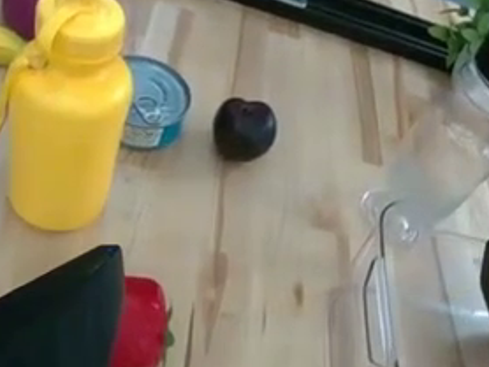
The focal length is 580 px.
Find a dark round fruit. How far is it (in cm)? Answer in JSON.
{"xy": [243, 129], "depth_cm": 49.3}
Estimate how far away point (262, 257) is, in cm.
47.1
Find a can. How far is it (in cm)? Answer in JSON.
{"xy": [162, 93], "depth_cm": 50.3}
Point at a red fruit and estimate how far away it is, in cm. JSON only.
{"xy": [143, 341], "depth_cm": 34.0}
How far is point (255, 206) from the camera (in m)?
0.50
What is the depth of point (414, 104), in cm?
67.7
